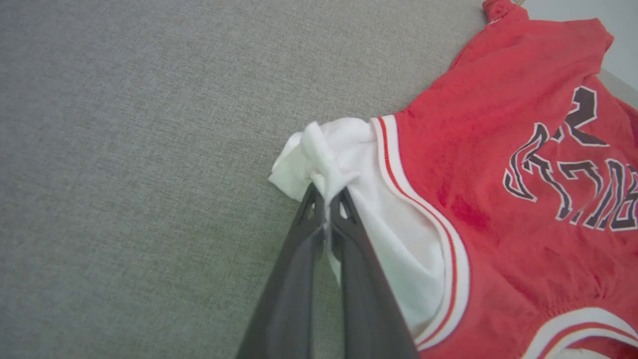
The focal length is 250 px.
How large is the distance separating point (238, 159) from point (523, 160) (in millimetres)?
198

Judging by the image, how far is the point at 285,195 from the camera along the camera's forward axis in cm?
13.3

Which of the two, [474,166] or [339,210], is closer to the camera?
[339,210]

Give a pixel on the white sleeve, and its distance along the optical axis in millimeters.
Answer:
[398,214], 130 millimeters

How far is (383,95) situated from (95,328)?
0.666 ft

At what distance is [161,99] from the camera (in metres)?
0.135

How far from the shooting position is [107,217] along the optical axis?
113 millimetres

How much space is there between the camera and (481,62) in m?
0.194

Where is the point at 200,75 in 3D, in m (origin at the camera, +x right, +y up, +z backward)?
(-0.071, 0.058, -0.146)

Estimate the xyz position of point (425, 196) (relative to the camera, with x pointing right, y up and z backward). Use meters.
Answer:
(0.064, -0.016, -0.144)

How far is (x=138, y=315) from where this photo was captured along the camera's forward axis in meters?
0.106

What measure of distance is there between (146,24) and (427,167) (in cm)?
20.3

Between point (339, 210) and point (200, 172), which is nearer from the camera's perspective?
point (339, 210)

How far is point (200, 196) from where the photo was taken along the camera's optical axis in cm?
12.4

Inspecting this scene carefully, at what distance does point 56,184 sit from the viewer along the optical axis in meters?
0.112

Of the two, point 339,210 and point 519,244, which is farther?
point 519,244

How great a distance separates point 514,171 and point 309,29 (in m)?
0.179

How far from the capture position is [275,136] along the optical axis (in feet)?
0.467
